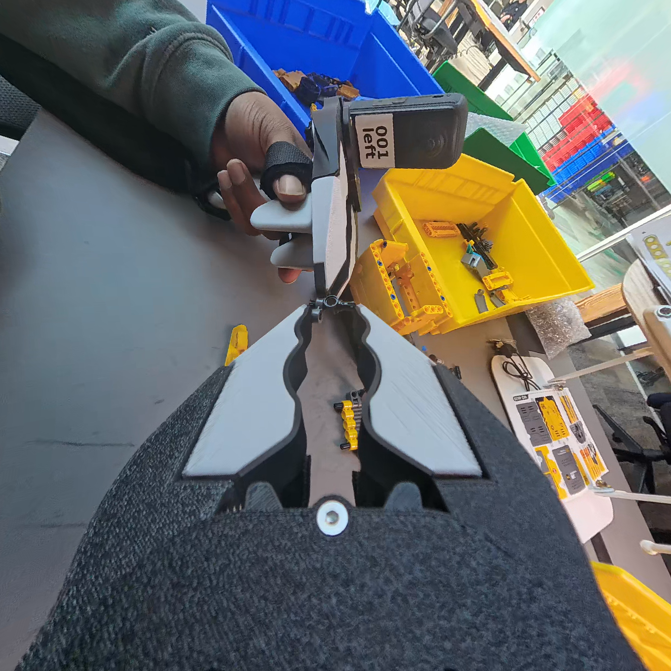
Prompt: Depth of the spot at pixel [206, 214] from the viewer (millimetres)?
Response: Somewhere near 255 millimetres.

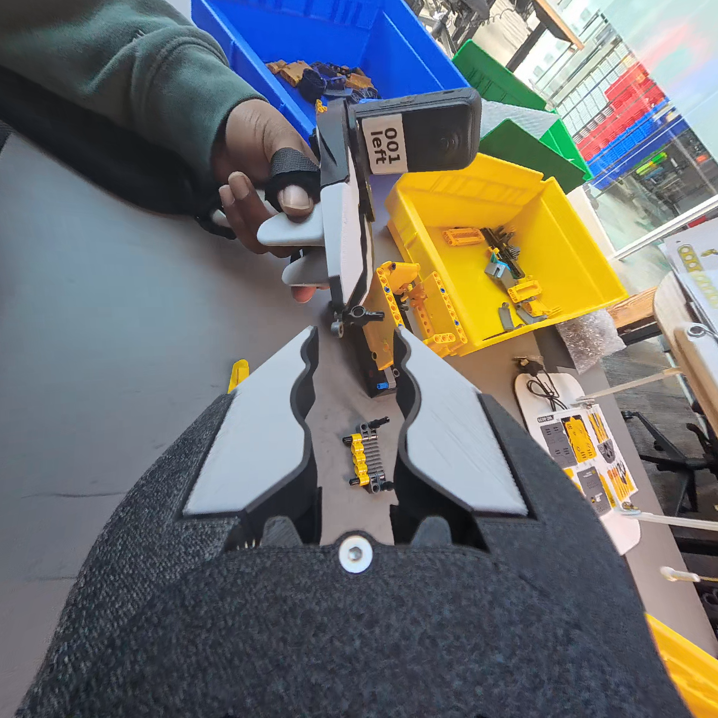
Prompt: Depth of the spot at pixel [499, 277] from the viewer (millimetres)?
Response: Somewhere near 435 millimetres.

